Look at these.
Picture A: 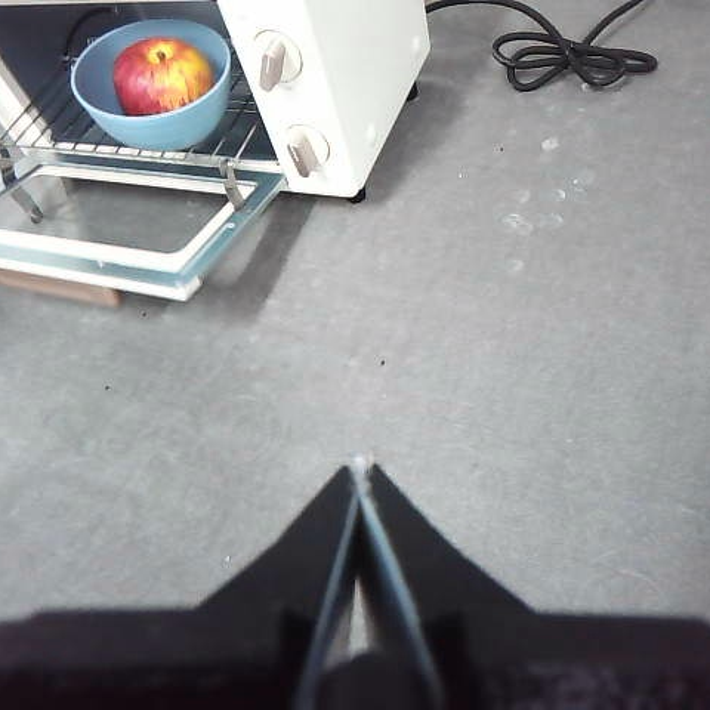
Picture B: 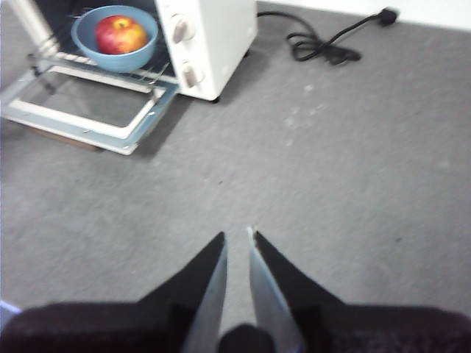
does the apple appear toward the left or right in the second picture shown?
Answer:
left
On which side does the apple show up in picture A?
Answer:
left
